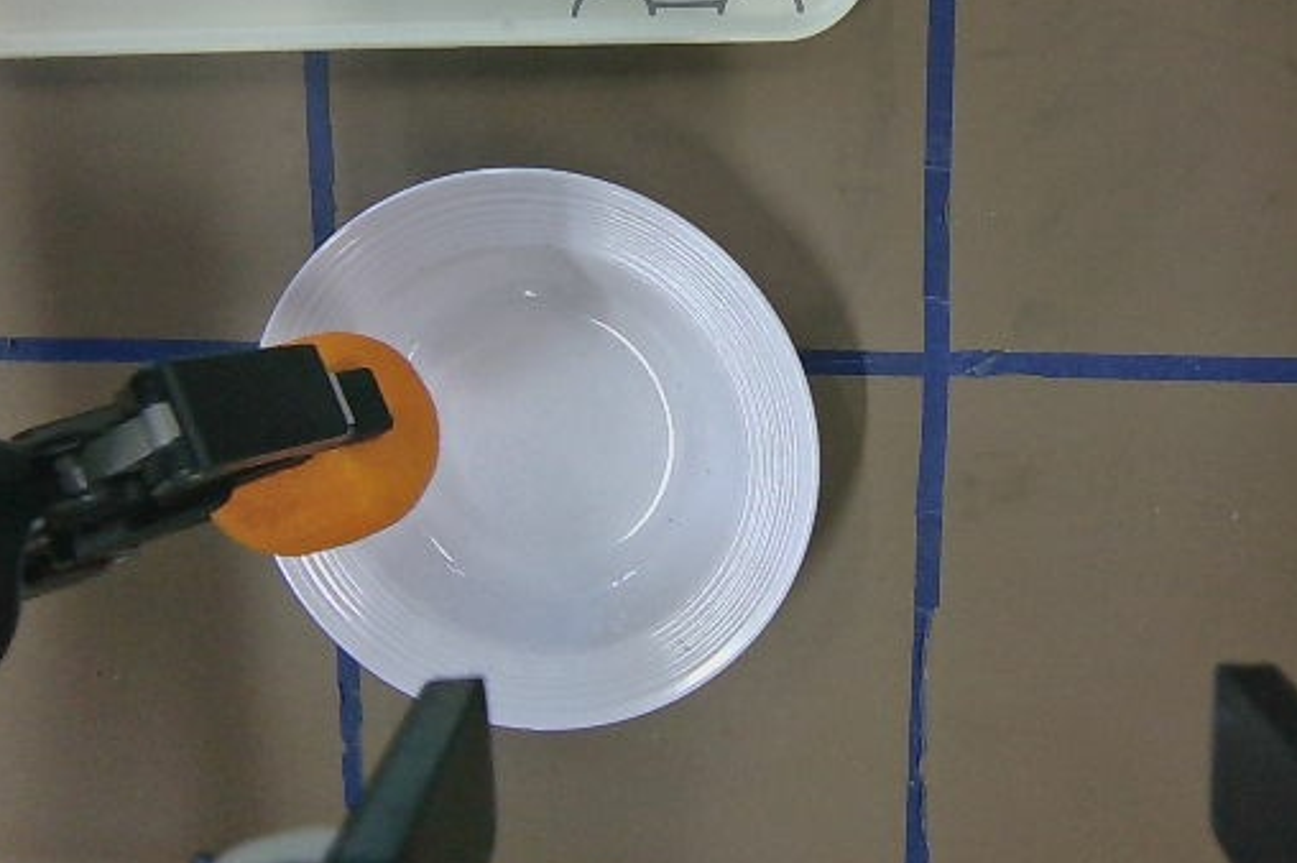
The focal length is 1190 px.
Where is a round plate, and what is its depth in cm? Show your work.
Position in the image: (601, 545)
Edges: (529, 170), (561, 728)
Size in pixels = sqrt((561 - 529)^2 + (728 - 170)^2) = 559 px
True size: about 22.3 cm
Depth = focal length * true size / size in pixels = 1190 * 22.3 / 559 = 47.5 cm
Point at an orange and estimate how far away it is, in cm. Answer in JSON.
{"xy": [345, 494], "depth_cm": 36.3}
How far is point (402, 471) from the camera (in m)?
0.38
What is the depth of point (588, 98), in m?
0.46
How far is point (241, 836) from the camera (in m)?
0.53
